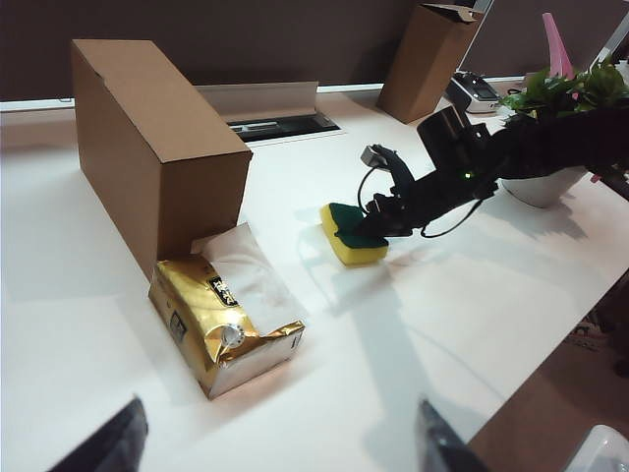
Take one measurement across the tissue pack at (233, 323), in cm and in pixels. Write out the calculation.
Physical size: about 13.8 cm
Opposite edges: (194, 255), (262, 372)
Size in the image = sqrt((262 - 194)^2 + (372 - 255)^2) = 135 px
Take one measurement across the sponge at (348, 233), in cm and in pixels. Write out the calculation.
Physical size: about 10.6 cm
Opposite edges: (325, 205), (373, 262)
Size in the image = sqrt((373 - 325)^2 + (262 - 205)^2) = 75 px
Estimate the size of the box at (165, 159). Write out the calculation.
Physical size: about 25.5 cm
Opposite edges: (93, 39), (211, 234)
Size in the image = sqrt((211 - 93)^2 + (234 - 39)^2) = 228 px
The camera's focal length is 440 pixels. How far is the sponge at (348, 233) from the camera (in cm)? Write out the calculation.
Depth = focal length * physical size / size in the image = 440 * 10.6 / 75 = 62.2 cm
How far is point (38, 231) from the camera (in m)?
0.501
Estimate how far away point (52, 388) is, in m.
0.384
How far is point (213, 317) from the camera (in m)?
0.415
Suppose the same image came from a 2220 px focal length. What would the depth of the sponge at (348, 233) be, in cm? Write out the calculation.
Depth = focal length * physical size / size in the image = 2220 * 10.6 / 75 = 313.8 cm
